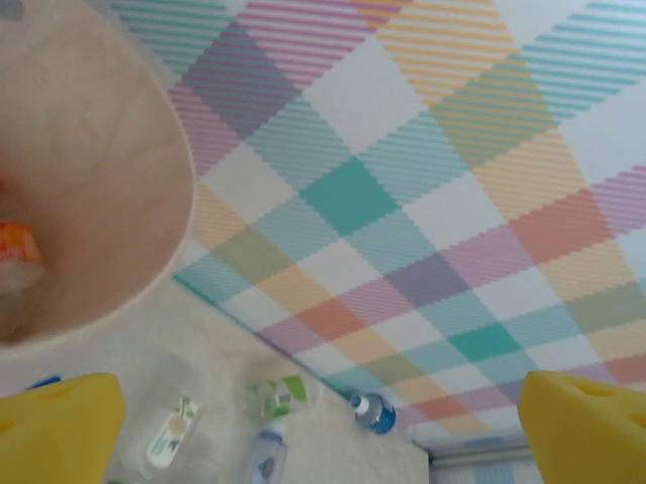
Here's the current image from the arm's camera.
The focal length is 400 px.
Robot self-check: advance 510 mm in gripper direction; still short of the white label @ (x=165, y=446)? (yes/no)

no

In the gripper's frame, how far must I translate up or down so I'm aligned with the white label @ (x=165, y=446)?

down by 315 mm

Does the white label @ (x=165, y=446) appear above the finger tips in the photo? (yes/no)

no

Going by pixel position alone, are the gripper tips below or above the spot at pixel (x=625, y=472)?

above

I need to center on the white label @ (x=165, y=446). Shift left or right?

left

